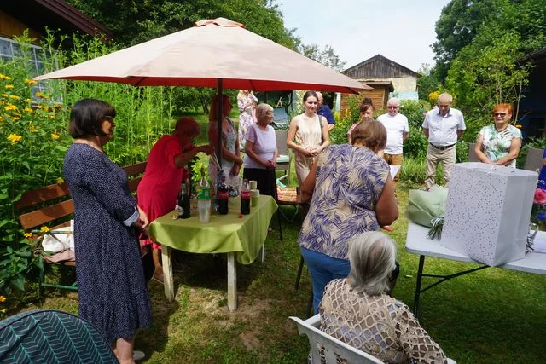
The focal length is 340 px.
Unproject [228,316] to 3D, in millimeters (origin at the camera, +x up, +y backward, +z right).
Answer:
(-1188, -2965, -395)

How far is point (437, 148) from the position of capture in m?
6.11

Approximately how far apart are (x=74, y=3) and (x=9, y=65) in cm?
1397

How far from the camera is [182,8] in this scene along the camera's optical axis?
46.6 feet

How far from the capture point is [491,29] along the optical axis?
19.7 meters

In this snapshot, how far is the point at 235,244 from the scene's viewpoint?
275 centimetres

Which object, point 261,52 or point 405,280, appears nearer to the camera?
point 261,52

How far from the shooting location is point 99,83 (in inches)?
197

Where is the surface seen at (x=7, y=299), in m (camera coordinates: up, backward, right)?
(-1.02, -2.90, -2.29)

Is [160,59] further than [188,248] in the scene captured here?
No

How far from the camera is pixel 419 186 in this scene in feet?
24.6

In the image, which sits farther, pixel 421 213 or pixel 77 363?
pixel 421 213

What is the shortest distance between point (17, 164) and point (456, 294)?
4315 millimetres

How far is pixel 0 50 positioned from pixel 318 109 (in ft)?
23.3

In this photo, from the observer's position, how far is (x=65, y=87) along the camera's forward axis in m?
4.40

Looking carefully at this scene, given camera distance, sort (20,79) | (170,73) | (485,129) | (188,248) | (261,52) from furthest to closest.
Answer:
1. (485,129)
2. (20,79)
3. (188,248)
4. (261,52)
5. (170,73)

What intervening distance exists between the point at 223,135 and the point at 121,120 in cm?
213

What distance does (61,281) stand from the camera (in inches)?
128

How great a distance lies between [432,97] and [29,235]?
15.3 meters

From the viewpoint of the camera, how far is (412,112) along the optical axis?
1205 cm

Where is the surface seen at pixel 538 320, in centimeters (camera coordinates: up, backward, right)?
(-128, -312, 247)

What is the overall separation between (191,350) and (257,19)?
73.4 feet

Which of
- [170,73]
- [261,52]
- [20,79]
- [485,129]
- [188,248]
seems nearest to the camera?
[170,73]
